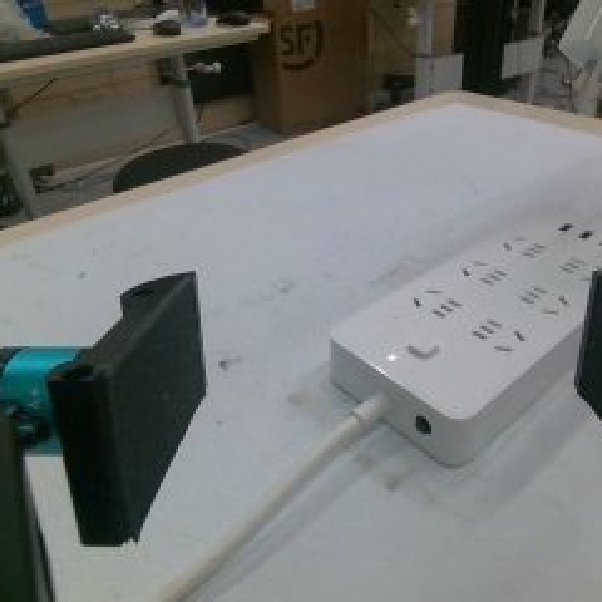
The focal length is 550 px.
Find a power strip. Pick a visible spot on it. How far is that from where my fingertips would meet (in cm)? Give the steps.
Where the fingertips would meet: at (390, 336), depth ≈ 11.4 cm
Power strip: at (462, 344), depth ≈ 26.2 cm
Ahead = object depth − fingertip depth = 26.2 − 11.4 = 14.8 cm
Right of the fingertips ≈ 4.7 cm
Down from the fingertips ≈ 1.4 cm
Total distance = √(ahead² + right² + down²) = √(14.8² + 4.7² + 1.4²) = 15.6 cm
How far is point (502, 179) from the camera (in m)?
0.491
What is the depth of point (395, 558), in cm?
20.7
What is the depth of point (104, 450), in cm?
7.0
